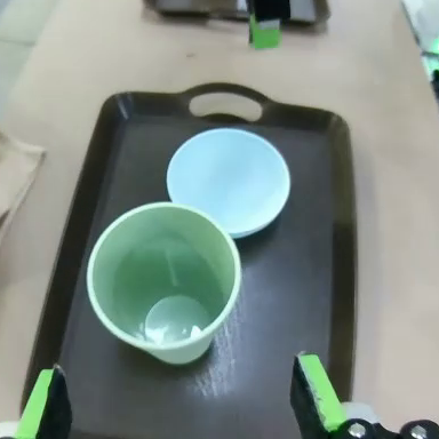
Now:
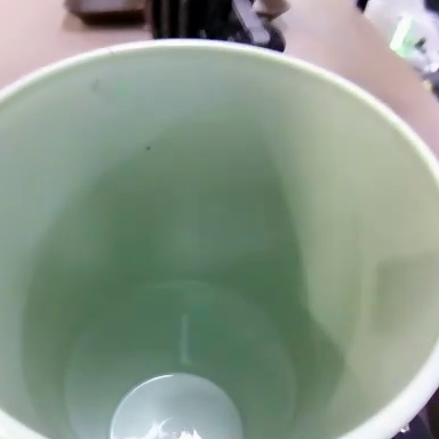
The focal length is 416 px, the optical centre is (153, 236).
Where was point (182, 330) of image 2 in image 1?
[184, 278]
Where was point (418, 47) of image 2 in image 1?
out of view
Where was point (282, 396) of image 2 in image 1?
hidden
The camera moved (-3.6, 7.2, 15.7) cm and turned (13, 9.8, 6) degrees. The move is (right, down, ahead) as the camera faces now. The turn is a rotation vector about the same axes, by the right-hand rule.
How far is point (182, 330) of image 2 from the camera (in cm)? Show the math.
Match in image 1: (184, 278)
Lens distortion: small
Without the rotation = (184, 278) rotated by (-13, -9.8, -6) degrees = (122, 378)
Parallax in x = 122 - 182 = -60 px
Pixels from centre = 122 - 153 = -31 px
Depth = (focal length * move right - pixels from centre * move ahead) / parallax = (416 * (-3.6) - (-31) * 15.7) / (-60) = (-1497.6 - (-486.7)) / (-60) = -1010.9 / (-60) = 16.8 cm
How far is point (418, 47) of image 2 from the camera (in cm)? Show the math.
Match in image 1: out of view, so can't triangulate
Depth ≈ 68.9 cm
